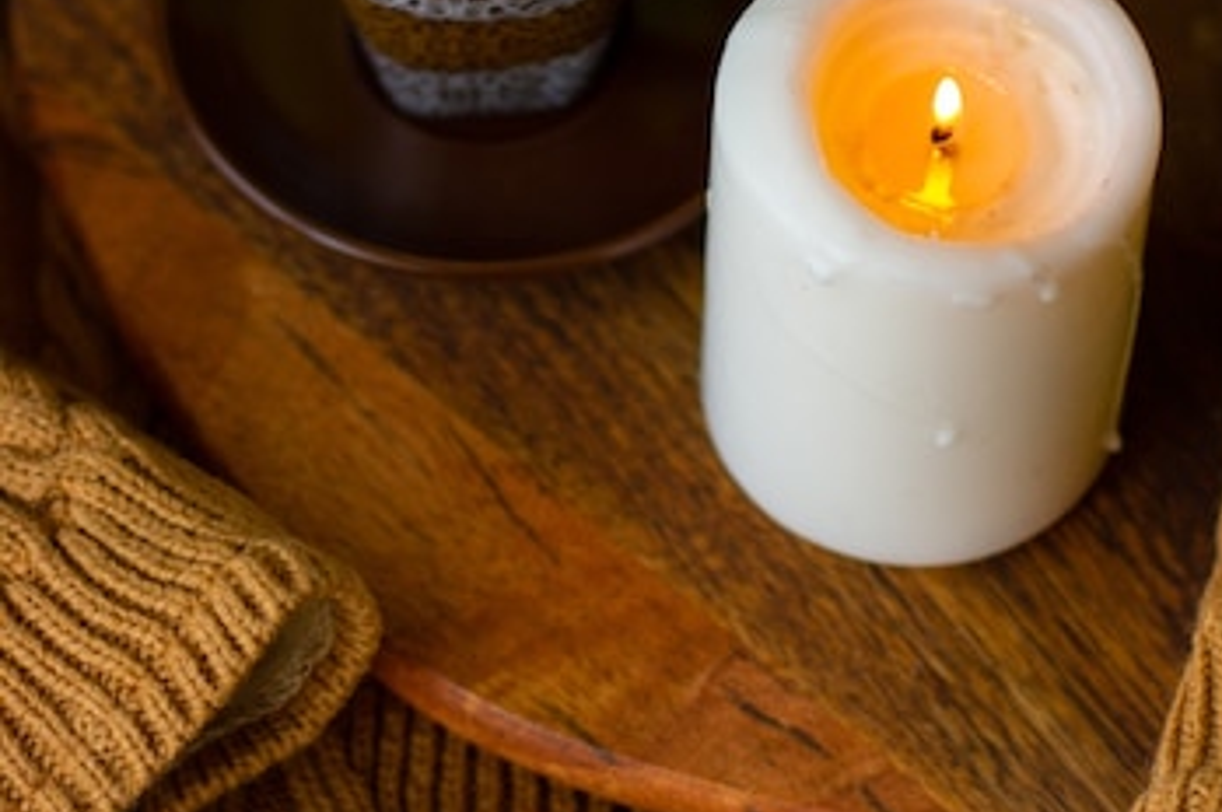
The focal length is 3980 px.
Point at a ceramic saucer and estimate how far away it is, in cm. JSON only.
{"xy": [404, 166], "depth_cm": 70.1}
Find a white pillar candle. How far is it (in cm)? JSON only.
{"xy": [922, 239], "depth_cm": 60.4}
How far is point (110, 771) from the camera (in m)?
0.634
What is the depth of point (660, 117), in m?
0.706
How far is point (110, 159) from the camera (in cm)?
71.1
